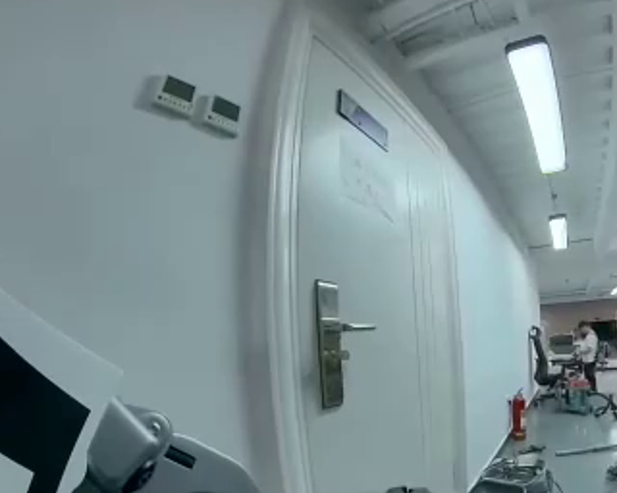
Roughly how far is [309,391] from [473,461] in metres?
1.45

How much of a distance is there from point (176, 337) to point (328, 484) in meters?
0.57

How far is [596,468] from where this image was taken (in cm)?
95.9

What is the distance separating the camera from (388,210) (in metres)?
1.19

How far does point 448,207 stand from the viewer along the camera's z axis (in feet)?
5.29

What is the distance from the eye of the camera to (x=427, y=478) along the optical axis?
91.9 cm

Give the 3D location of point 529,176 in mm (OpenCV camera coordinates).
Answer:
(2204, -908, 2593)

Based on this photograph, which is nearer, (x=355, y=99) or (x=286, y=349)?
(x=286, y=349)

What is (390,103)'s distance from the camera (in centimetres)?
141.6

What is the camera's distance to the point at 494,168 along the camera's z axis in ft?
8.63

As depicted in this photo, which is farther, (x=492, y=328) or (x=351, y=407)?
(x=492, y=328)

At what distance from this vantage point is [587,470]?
3.229ft

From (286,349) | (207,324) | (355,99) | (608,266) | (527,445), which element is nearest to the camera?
(207,324)

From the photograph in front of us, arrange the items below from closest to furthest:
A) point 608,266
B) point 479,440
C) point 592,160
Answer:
point 479,440 → point 592,160 → point 608,266

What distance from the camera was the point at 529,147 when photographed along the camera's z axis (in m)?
2.24

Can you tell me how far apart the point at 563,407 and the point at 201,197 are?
441.1cm

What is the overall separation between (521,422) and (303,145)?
9.727 feet

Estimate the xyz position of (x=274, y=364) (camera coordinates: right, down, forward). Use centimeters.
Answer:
(-8.7, 26.1, 64.2)

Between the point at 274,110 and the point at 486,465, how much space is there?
2372 millimetres

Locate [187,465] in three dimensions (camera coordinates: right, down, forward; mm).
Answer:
(-68, 100, 121)

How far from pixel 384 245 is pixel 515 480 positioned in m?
1.61

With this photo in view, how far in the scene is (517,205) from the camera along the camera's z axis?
3135 mm

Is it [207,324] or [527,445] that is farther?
[527,445]
